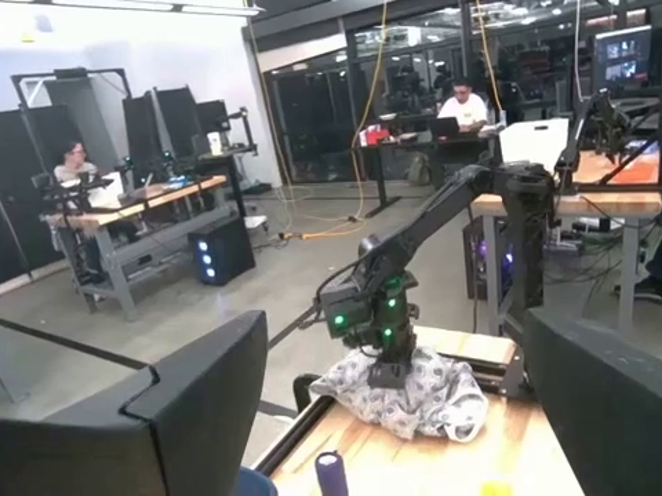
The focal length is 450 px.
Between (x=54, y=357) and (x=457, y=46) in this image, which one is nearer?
(x=54, y=357)

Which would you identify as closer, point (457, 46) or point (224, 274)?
point (224, 274)

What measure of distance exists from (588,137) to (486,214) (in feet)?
2.185

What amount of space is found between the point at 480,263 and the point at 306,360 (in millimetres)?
1266

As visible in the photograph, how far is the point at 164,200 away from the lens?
3.522m

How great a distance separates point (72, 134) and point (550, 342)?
4.530 metres

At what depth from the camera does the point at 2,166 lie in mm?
4327

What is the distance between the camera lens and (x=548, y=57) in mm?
4191

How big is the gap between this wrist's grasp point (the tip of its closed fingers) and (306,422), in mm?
809

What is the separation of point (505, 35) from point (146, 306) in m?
4.183

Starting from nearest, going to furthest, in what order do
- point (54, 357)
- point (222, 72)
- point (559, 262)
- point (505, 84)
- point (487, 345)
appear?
point (487, 345), point (559, 262), point (54, 357), point (505, 84), point (222, 72)

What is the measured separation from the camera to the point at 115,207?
3464mm

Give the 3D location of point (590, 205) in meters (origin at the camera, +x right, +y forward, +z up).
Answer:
(1.054, 1.735, 0.170)

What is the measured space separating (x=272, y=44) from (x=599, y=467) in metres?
5.842

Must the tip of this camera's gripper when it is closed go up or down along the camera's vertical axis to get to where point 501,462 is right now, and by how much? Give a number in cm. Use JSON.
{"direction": "down", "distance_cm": 32.5}

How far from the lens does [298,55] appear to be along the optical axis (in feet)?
17.262

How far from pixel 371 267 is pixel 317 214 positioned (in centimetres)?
483.4

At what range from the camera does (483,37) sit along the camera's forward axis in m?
4.378

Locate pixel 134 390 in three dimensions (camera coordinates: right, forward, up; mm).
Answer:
(-29, 68, -21)

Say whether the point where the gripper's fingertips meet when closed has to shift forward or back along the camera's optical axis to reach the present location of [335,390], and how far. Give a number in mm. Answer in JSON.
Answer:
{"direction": "forward", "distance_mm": 749}

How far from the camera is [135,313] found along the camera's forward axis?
3.612 metres

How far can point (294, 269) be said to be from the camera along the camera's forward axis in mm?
4008

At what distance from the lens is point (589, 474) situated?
79 millimetres

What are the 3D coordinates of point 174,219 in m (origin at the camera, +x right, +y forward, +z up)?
(-1.308, 3.846, 0.236)

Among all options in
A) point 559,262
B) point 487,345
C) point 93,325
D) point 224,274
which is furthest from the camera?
point 224,274

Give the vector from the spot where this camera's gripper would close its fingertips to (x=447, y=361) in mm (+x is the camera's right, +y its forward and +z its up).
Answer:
(201, 714, -193)

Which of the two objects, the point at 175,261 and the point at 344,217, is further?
the point at 344,217
